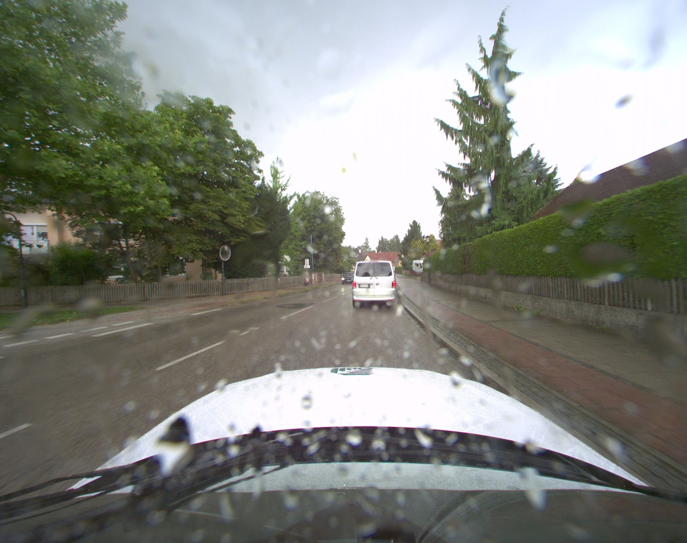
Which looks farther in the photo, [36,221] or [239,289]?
[36,221]

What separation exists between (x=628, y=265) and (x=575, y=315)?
1.62 m

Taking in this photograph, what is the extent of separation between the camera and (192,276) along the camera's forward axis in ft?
68.9

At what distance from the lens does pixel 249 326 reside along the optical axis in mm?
7364

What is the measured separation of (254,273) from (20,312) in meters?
10.5

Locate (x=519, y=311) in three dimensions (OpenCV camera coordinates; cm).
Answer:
(514, 122, 772)

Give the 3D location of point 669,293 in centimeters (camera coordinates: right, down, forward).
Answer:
(515, 37, 412)

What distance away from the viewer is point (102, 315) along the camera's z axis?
9.61 metres

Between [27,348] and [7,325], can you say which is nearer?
[27,348]

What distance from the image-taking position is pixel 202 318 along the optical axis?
28.8 ft

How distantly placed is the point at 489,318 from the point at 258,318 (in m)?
7.06

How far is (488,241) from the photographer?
9905 mm

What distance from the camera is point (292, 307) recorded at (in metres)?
11.0

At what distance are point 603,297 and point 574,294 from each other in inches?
28.5

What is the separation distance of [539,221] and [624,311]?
3029mm

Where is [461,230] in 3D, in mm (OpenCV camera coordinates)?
(6551, -2285, 14908)

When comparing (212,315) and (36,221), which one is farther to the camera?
(36,221)

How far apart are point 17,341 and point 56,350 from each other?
187cm

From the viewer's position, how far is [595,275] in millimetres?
5358

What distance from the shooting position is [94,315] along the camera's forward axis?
31.1ft

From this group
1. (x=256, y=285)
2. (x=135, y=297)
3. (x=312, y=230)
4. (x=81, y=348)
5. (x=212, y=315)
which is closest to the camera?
(x=81, y=348)

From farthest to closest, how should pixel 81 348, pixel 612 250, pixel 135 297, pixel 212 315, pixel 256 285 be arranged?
1. pixel 256 285
2. pixel 135 297
3. pixel 212 315
4. pixel 81 348
5. pixel 612 250

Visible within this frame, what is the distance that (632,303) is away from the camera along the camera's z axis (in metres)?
4.68
